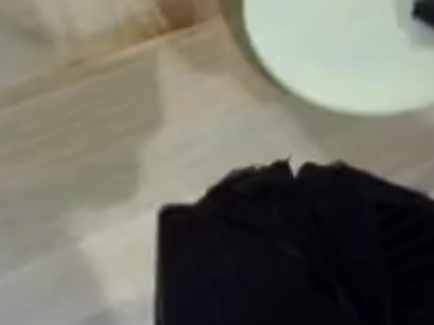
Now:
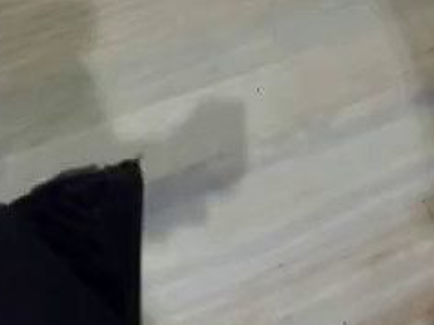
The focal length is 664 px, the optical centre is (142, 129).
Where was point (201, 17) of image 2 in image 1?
[258, 91]
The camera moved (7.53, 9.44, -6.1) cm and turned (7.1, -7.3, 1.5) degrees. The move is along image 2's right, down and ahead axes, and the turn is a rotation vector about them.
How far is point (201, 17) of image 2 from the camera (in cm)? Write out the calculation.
Match in image 1: (258, 91)
Lens distortion: small
With the camera's turn undone = (258, 91) rotated by (-7.1, 7.3, -1.5) degrees = (348, 169)
Disparity in y = 169 − 17 = 152 px
Pixels from centre = 169 − 129 = 40 px
Depth = (focal length × move down − pixels from centre × move ahead) / disparity = (664 × 9.44 − 40 × (-6.1)) / 152 = (6268.16 − (-244)) / 152 = 6512.16 / 152 = 42.8 cm
